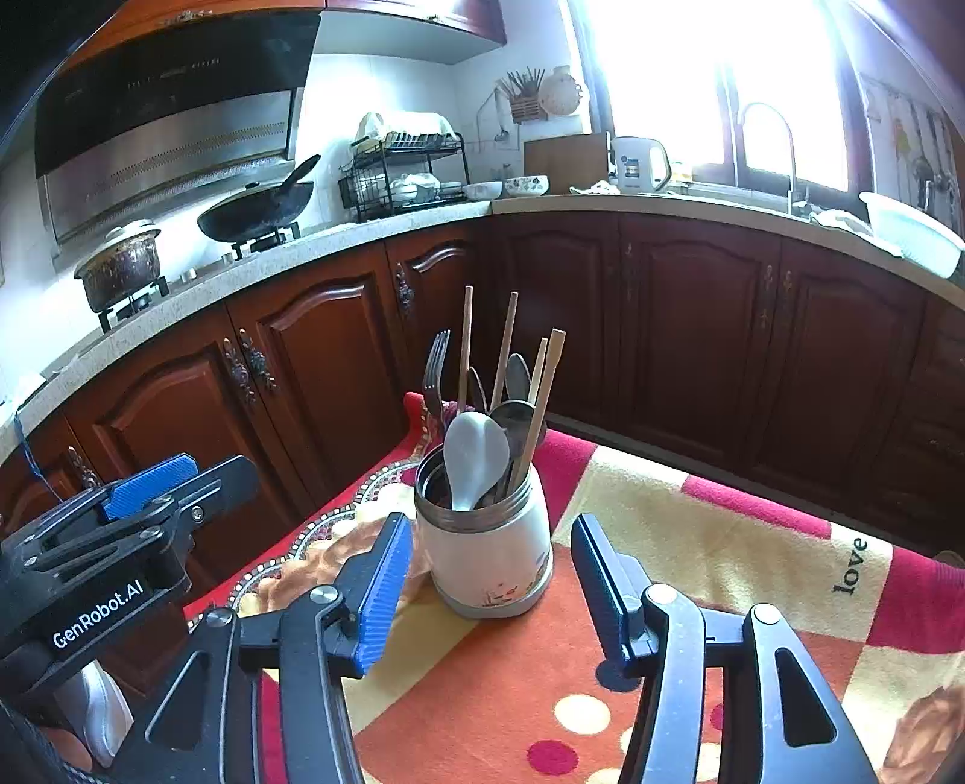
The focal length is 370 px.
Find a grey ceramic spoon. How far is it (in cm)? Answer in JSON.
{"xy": [474, 456], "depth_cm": 25.7}
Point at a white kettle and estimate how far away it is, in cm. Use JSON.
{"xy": [637, 163], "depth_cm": 94.2}
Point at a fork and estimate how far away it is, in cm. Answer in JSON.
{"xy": [436, 368], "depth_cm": 26.6}
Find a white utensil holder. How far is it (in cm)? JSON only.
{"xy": [489, 555], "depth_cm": 23.9}
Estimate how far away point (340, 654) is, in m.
0.064
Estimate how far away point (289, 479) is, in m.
0.776
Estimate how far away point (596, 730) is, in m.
0.193
